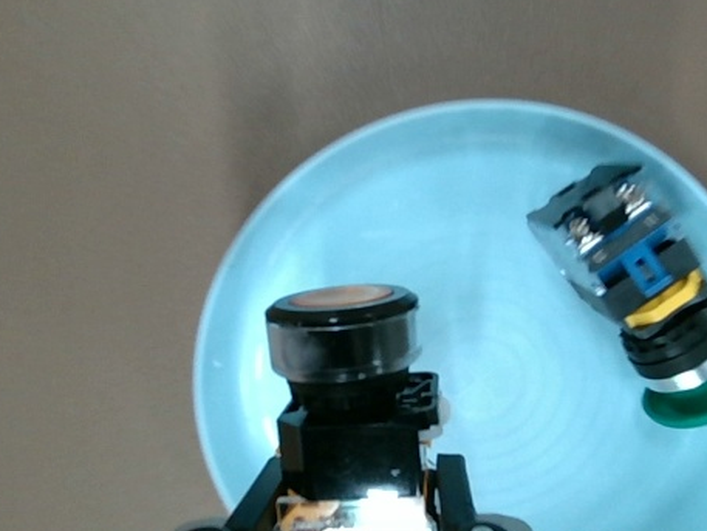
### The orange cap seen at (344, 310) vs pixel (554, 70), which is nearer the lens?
the orange cap seen at (344, 310)

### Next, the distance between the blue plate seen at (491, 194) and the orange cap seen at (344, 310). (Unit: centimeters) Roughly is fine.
approx. 8 cm

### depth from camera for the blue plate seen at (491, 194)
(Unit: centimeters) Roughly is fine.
approx. 19 cm

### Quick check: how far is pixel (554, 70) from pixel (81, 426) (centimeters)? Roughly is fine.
approx. 21 cm

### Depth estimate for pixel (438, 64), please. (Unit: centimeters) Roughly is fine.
approx. 19 cm

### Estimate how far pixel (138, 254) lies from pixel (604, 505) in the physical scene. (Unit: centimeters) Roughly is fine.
approx. 19 cm

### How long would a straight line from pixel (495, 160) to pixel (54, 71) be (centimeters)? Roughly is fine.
approx. 15 cm

